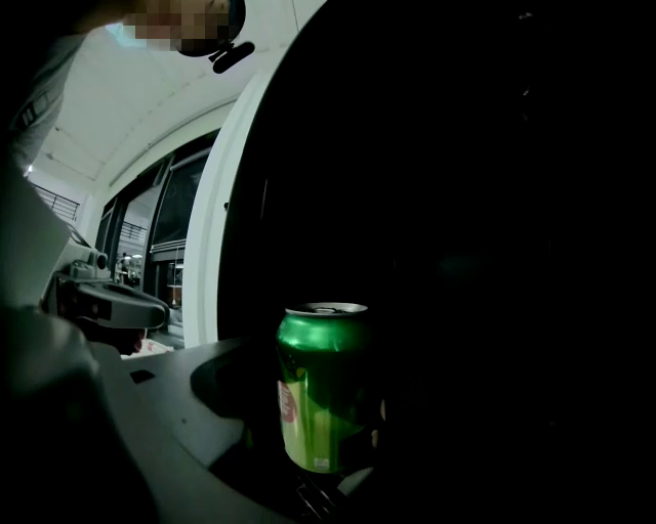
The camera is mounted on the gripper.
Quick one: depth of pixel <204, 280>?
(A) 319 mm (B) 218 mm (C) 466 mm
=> C
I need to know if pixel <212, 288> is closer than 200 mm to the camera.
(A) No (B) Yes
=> A
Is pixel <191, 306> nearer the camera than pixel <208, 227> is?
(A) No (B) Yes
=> B
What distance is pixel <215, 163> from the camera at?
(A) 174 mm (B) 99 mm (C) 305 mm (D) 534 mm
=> D
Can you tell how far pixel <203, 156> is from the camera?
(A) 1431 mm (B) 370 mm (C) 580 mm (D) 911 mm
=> D
